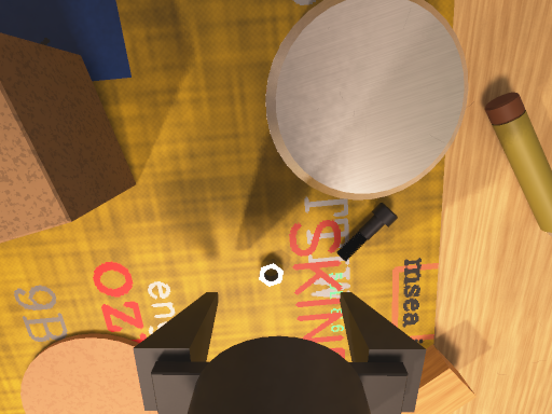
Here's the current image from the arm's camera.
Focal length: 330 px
[INFO] measured distance the block at (440,386) to the box at (52,140) (mm): 236
[INFO] distance camera to the bolt at (368,230) (mm): 176
[INFO] lens-to-can at (367,95) distance (mm): 132
[INFO] Distance (the bolt at (368,230), the marker at (524,154)) (mm): 86
[INFO] camera depth of the marker at (524,154) (mm): 164
[INFO] depth of the box at (52,140) (mm): 120
